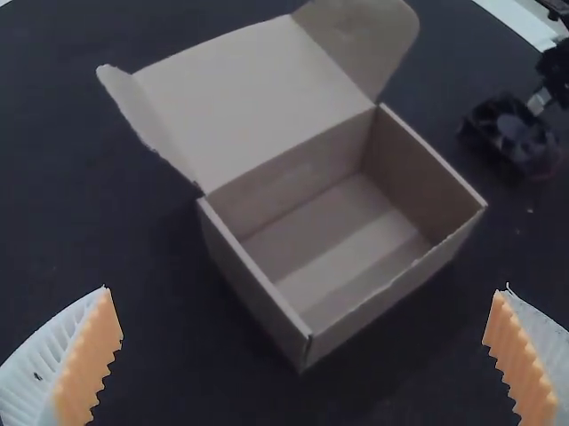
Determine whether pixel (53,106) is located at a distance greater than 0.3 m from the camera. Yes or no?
yes
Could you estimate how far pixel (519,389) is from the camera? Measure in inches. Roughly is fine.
4 in
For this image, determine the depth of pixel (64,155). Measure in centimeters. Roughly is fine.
46 cm
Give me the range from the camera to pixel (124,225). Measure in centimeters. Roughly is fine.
42 cm
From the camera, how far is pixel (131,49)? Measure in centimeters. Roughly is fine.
56 cm
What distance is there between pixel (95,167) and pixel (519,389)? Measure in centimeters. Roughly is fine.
45 cm
